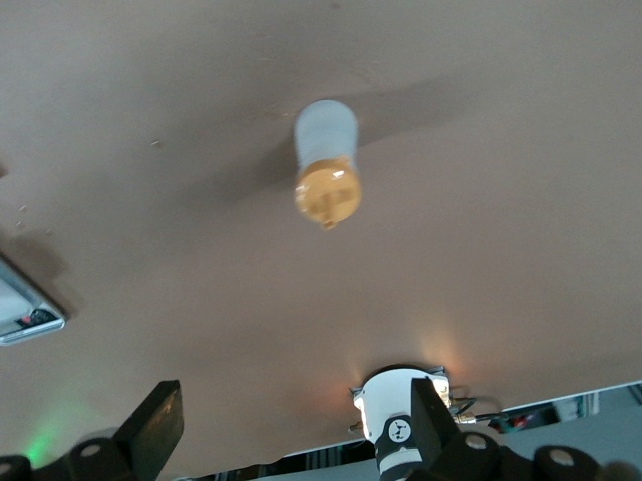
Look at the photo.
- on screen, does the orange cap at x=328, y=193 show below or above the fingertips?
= above
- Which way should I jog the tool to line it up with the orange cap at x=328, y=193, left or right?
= right
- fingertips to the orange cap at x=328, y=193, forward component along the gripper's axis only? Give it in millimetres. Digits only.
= 170
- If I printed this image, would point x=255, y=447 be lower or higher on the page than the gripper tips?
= lower
